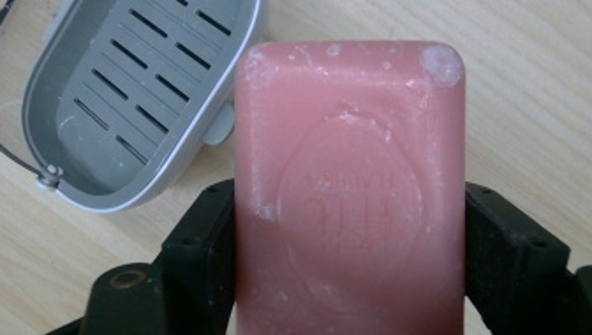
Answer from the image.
Order the spot at x=481, y=298 and the grey soap dish at x=78, y=161 by distance to the camera: which is closest?
spot at x=481, y=298
Nearer to camera: the table at x=589, y=85, or the pink soap bar at x=349, y=205?
pink soap bar
depth from camera for the spot at x=446, y=81
In centimetres, please.
7.8
